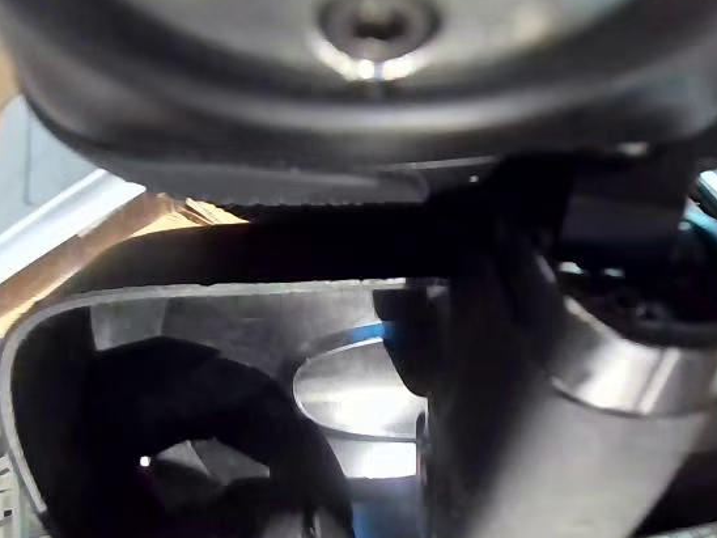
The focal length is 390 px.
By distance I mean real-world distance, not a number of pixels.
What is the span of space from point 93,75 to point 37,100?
0.048 feet

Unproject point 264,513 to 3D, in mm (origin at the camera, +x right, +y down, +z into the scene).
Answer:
(-35, 93, 143)

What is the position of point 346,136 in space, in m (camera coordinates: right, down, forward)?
(-0.001, -0.016, 0.050)

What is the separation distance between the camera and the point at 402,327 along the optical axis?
0.129 meters

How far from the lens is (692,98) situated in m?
0.045

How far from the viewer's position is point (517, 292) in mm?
62

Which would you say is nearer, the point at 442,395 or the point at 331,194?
the point at 331,194

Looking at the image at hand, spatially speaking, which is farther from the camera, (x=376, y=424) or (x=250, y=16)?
(x=376, y=424)

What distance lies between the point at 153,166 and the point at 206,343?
0.389 feet

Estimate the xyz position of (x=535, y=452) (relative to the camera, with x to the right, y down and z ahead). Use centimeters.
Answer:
(2.9, 3.0, 6.1)

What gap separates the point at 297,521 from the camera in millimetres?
147

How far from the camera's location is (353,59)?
0.045 meters

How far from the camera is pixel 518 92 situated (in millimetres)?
46

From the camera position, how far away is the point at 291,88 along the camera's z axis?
0.047m

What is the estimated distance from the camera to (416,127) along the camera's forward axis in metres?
0.049

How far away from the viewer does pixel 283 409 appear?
174 millimetres

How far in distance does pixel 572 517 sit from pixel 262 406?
0.436ft

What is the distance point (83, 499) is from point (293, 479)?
0.080 m

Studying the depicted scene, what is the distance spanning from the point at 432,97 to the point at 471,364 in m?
0.050

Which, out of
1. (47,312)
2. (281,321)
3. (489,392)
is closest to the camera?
(489,392)

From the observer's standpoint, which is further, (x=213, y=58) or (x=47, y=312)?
(x=47, y=312)

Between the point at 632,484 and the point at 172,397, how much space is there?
160mm

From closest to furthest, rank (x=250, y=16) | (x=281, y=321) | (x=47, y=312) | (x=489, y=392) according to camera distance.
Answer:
(x=250, y=16), (x=489, y=392), (x=47, y=312), (x=281, y=321)
